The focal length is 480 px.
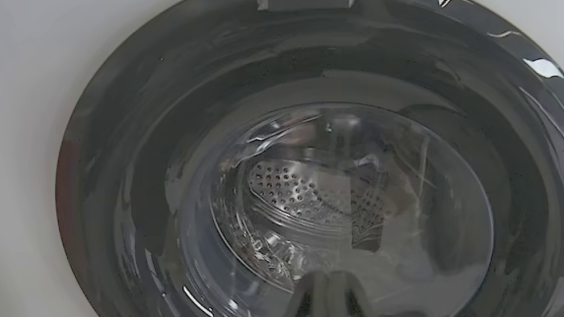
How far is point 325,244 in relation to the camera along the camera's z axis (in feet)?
1.774

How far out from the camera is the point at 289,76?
16.48 inches

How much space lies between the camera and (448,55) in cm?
37.3

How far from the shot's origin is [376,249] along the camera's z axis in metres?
0.529

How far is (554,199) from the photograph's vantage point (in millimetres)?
415
